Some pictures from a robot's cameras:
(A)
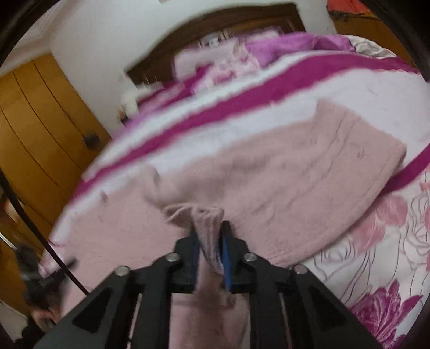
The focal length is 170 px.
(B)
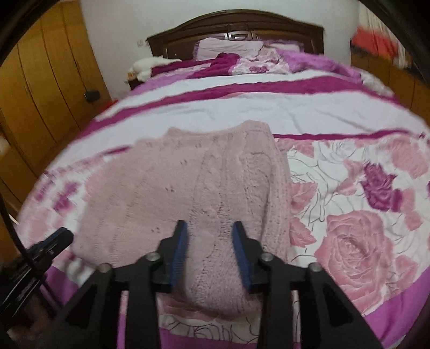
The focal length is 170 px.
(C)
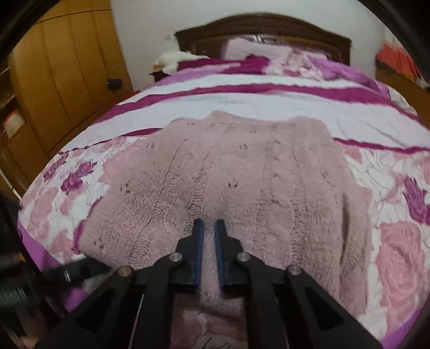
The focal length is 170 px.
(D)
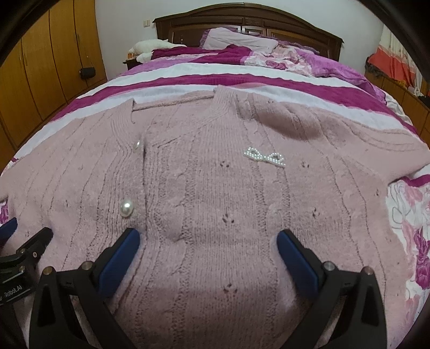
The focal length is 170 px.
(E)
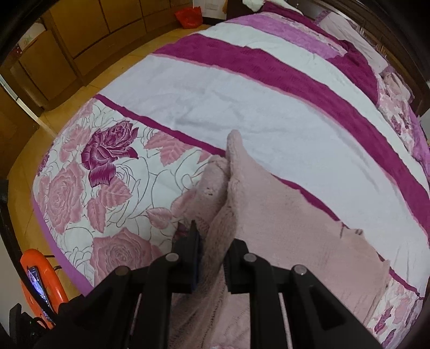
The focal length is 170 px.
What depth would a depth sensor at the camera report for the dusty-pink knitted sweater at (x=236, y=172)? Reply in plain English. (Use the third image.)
Around 128 mm.

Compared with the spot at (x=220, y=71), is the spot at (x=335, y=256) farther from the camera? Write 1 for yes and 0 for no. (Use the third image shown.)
0

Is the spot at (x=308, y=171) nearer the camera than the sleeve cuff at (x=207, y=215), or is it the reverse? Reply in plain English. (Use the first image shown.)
The sleeve cuff at (x=207, y=215), I think.

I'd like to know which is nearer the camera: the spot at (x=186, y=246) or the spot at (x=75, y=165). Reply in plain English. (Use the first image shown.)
the spot at (x=186, y=246)

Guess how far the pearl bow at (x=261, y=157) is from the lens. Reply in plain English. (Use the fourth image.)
132 mm.

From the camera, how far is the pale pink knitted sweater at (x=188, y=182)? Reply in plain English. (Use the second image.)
The depth is 155 mm.

